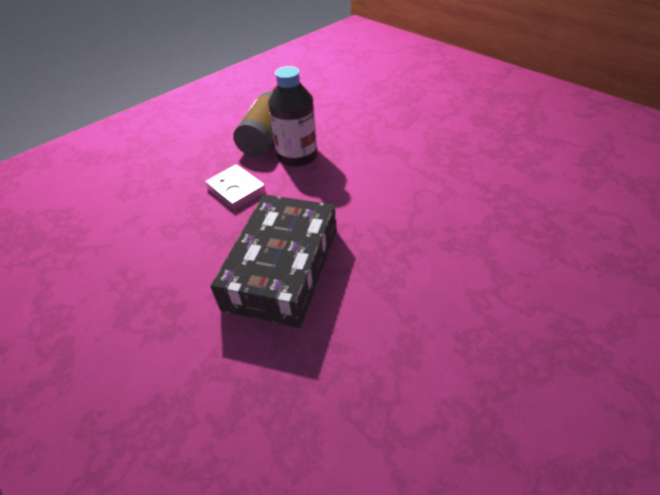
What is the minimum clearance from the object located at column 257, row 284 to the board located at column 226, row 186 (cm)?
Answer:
roughly 5 cm
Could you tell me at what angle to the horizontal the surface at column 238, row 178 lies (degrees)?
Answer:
roughly 0 degrees
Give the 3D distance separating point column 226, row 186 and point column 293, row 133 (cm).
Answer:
roughly 11 cm
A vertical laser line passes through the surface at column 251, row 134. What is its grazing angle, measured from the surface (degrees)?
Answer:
roughly 0 degrees
